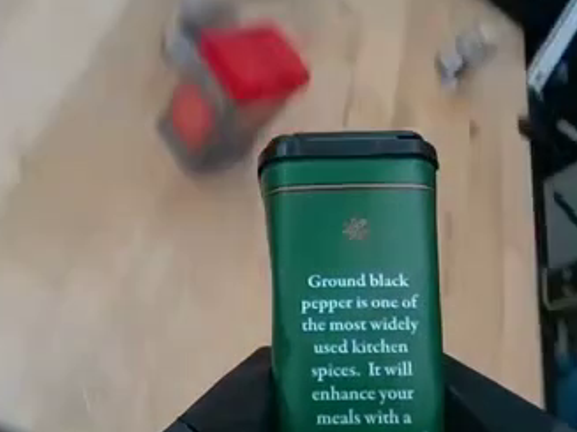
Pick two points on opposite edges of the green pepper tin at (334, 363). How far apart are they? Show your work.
True size ≈ 2.5 cm
Edge pixels: (274, 366), (442, 360)
Size in pixels = sqrt((442 - 274)^2 + (366 - 360)^2) = 168 px
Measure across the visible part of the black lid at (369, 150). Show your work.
True size ≈ 2.9 cm
Edge pixels: (259, 155), (432, 148)
Size in pixels = sqrt((432 - 259)^2 + (155 - 148)^2) = 173 px
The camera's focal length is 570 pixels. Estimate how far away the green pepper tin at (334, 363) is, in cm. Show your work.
Depth = focal length * true size / size in pixels = 570 * 2.5 / 168 = 8.5 cm
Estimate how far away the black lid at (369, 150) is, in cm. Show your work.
Depth = focal length * true size / size in pixels = 570 * 2.9 / 173 = 9.6 cm
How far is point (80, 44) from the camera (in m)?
0.364
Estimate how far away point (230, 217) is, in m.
0.373
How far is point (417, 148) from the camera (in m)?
0.094
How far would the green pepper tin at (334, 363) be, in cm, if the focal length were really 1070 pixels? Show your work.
Depth = focal length * true size / size in pixels = 1070 * 2.5 / 168 = 15.9 cm
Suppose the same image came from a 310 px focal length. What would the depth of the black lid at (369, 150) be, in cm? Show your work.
Depth = focal length * true size / size in pixels = 310 * 2.9 / 173 = 5.2 cm
